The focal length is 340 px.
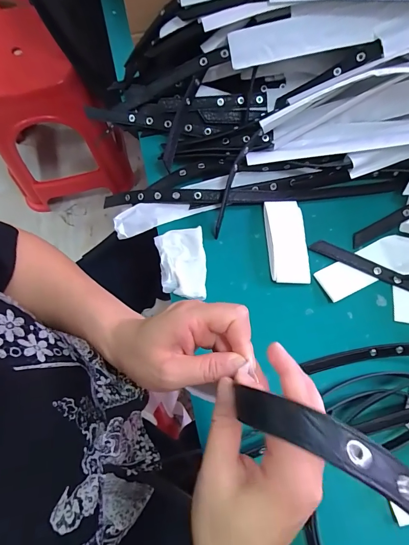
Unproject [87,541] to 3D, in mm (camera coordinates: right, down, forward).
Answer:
(-85, 194, 245)

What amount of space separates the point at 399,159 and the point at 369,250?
14.4 cm

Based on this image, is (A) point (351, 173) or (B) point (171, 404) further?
(B) point (171, 404)

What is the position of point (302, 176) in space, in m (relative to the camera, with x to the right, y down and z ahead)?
(0.146, -0.142, 0.501)

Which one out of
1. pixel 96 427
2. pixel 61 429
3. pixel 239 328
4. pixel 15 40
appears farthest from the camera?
pixel 15 40

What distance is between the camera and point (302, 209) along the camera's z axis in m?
0.495

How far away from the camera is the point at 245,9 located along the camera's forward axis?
16.93 inches

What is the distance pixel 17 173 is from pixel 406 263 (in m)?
1.201

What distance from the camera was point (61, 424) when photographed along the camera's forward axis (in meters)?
0.260

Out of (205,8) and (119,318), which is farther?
(205,8)

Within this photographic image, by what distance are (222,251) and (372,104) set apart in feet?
0.978

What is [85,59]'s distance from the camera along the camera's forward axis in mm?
965

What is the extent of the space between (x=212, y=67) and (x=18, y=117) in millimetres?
749

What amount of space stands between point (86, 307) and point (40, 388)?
0.075m

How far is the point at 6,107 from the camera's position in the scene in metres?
0.938

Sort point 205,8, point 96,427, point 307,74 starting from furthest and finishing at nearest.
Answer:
1. point 307,74
2. point 205,8
3. point 96,427

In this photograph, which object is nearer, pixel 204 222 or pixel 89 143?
pixel 204 222

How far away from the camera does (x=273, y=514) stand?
18.0 centimetres

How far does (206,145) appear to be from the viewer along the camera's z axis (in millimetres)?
493

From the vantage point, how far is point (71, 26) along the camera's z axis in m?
0.876

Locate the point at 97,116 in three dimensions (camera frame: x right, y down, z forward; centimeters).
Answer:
(-17.5, -25.5, 55.2)

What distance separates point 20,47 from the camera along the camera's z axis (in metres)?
0.937

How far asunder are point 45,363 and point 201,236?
0.267 metres
